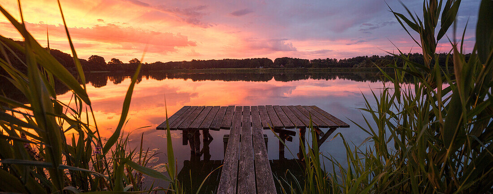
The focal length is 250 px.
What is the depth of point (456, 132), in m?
1.633
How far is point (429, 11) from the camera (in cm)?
186.9
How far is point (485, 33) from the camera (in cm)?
156.6
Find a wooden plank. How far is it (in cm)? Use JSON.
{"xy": [330, 117], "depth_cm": 458.2}
